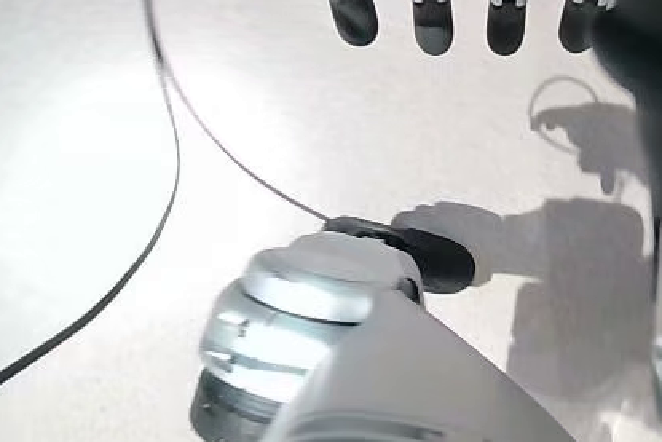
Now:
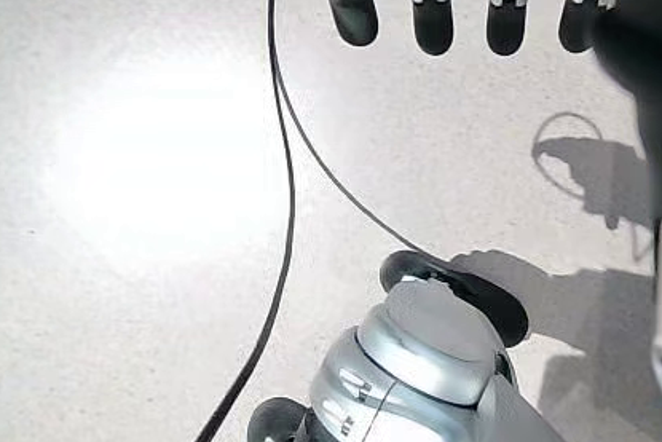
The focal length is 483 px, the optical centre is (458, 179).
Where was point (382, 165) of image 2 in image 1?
[298, 136]
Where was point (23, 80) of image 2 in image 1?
out of view
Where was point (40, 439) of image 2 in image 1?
out of view
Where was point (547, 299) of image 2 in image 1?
[489, 240]
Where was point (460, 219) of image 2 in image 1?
[389, 178]
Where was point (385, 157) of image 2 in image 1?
[300, 127]
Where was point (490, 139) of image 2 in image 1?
[406, 93]
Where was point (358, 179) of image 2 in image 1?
[275, 154]
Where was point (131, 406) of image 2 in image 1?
[80, 420]
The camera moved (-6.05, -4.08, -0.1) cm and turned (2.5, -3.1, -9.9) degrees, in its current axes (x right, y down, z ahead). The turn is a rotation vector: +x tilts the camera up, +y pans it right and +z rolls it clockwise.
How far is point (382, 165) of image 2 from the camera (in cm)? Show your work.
Match in image 1: (298, 136)
Lens distortion: small
Without the rotation = (298, 136) rotated by (-2.5, 3.1, 9.9) degrees = (335, 134)
Parallax in x = 335 - 382 = -47 px
Pixels from centre = 335 - 458 = -123 px
Depth = (focal length × move right - pixels from centre × move ahead) / parallax = (483 × (-6.05) - (-123) × (-0.1)) / (-47) = (-2922.15 - 12.3) / (-47) = -2934.45 / (-47) = 62.4 cm
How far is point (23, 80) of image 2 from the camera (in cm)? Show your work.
Match in image 1: out of view, so can't triangulate
Estimated depth ≈ 56.2 cm
